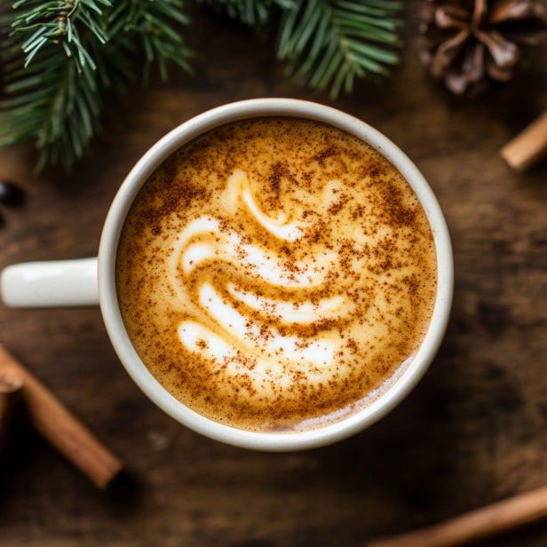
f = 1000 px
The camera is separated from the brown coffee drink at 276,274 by 9.7 in.
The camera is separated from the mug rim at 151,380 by 9.6 in.
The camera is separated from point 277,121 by 9.7 in.
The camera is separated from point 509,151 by 11.0 in.
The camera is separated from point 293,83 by 11.1 in.
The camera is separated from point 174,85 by 11.1 in.
